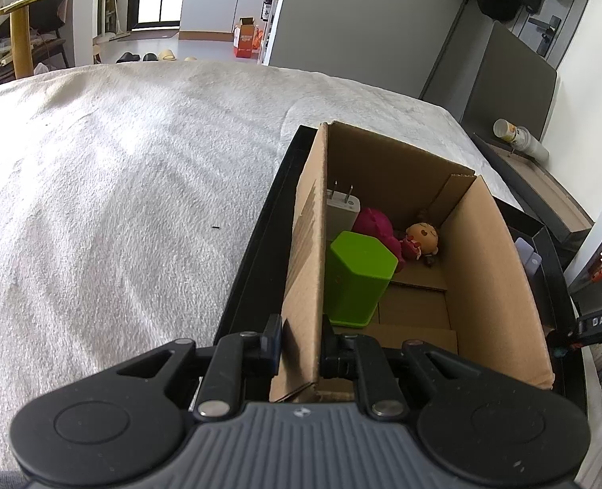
- Out of the cardboard box at pixel [488, 264] and the surface at [513, 299], which one is the farther away?
- The cardboard box at pixel [488, 264].
- What distance separates the surface at [144, 97] from the camera?
- Around 0.401 m.
- Now find how far the cardboard box at pixel [488, 264] is from the surface at [188, 15].
- Around 2.889 m.
- how far away is the surface at [268, 295] from the camera in this shot
- Around 0.214 m.
- What's the distance to the surface at [188, 15] from the camera position?
- Around 1.879 m.
